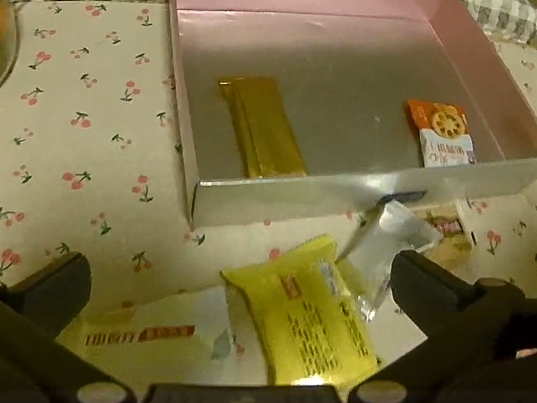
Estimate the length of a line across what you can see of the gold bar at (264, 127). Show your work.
True span ≈ 3.6 cm
Opposite edges: (236, 136), (288, 120)
Apparent span = √((288 - 236)² + (136 - 120)²) = 54 px
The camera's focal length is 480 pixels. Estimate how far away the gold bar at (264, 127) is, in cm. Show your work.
Depth = focal length · true span / apparent span = 480 · 3.6 / 54 = 32.0 cm
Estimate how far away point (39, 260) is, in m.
0.239
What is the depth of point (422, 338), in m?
0.236
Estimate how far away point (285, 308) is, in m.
0.220
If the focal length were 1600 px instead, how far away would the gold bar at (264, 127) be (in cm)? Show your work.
Depth = focal length · true span / apparent span = 1600 · 3.6 / 54 = 106.7 cm
